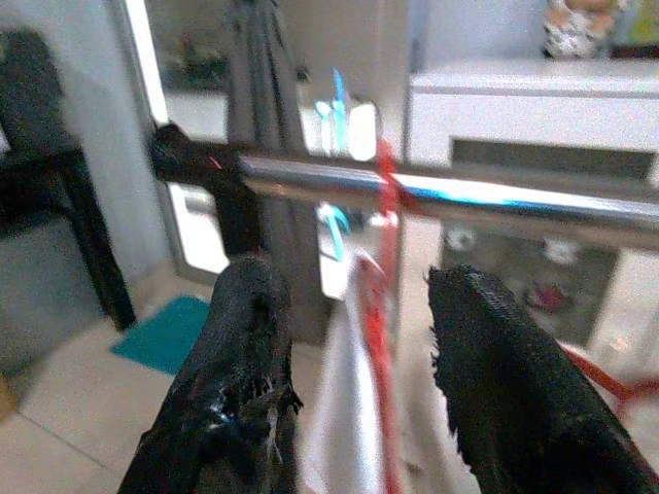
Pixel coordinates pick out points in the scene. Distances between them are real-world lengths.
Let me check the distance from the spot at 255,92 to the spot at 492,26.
My estimate is 51.5cm.
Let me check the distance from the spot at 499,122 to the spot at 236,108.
My estimate is 60.9cm.
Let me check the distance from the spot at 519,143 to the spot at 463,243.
My estimate is 23.5cm.
